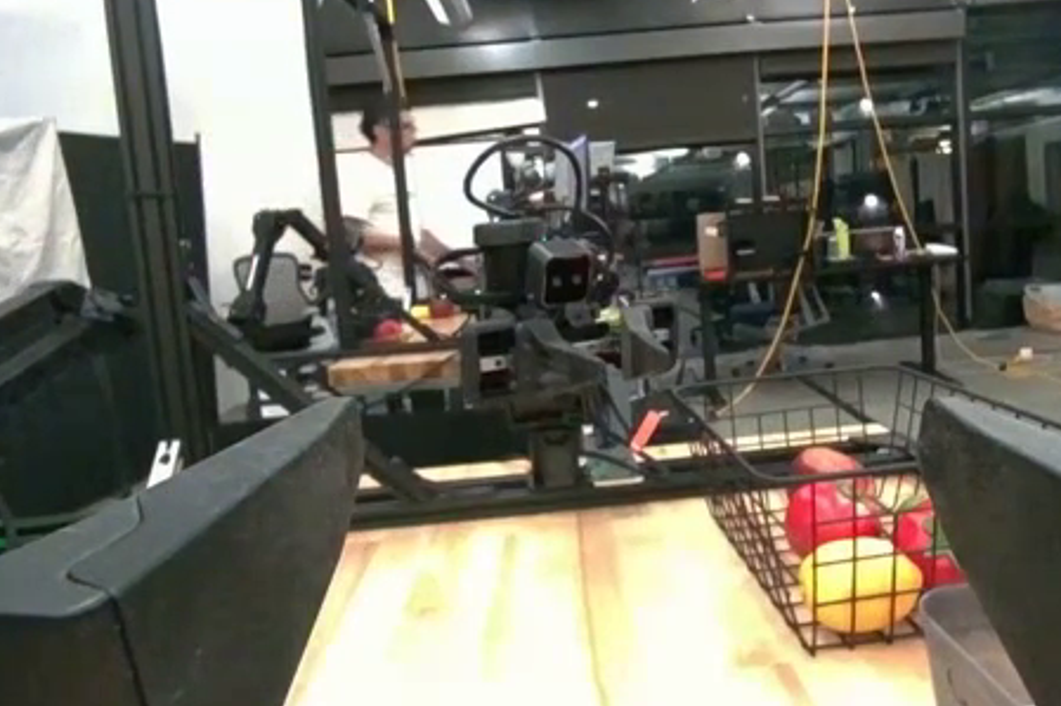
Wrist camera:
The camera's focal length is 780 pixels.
Operator: Estimate how far from the lens the yellow-orange round fruit is. A rough figure will do.
Robot: 49cm.
Operator: Does the yellow-orange round fruit fit in 20cm of space side to side?
Robot: Yes.
